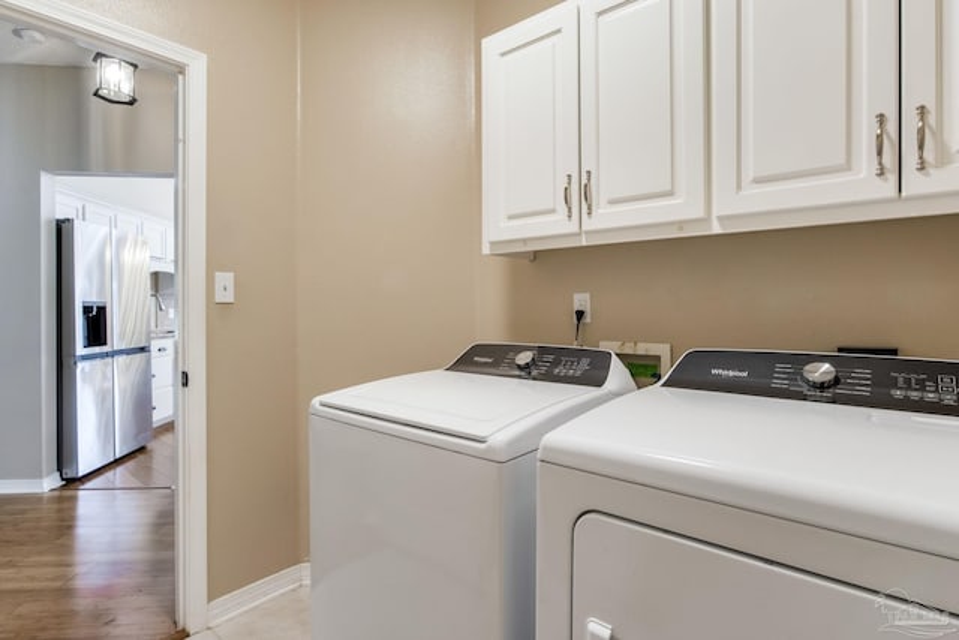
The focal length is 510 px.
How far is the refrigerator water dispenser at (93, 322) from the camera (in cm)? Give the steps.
Edge pixels: (94, 301), (95, 347)
True size ≈ 32.4 cm
Size in pixels = √((95 − 94)² + (347 − 301)²) = 46 px
Distance from the camera = focal length × true size / size in pixels = 510 × 32.4 / 46 = 359.2 cm
